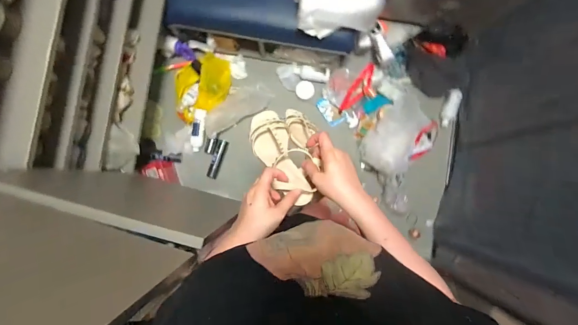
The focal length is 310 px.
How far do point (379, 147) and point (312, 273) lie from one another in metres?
1.15

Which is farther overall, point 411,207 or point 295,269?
point 411,207

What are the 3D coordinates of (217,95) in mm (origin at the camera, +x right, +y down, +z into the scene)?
(-331, -309, 1419)

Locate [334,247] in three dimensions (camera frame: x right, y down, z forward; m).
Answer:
(0.053, 0.100, 0.359)

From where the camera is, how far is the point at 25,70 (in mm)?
713

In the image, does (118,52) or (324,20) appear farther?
(324,20)

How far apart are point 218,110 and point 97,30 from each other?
0.57 meters

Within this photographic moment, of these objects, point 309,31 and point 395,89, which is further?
point 395,89

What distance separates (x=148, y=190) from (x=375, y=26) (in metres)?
1.13

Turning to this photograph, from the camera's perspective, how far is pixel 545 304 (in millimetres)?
942

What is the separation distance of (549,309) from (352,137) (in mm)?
931

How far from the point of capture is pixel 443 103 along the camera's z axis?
4.773ft

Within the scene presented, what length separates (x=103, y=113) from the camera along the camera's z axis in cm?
100.9

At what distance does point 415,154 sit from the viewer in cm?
140.7

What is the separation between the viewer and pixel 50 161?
0.79 metres

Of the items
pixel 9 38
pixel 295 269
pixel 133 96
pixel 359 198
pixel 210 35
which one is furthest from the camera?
pixel 210 35

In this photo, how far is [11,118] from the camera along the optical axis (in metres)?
0.70

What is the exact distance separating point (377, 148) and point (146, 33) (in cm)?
106.0

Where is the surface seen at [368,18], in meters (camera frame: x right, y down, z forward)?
(0.322, -0.580, 1.240)

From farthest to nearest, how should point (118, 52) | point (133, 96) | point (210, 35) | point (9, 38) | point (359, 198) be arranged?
point (210, 35) → point (133, 96) → point (118, 52) → point (9, 38) → point (359, 198)

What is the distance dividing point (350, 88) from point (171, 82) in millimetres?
833

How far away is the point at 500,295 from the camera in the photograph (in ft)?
3.58

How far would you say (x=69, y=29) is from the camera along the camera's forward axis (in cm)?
80.3
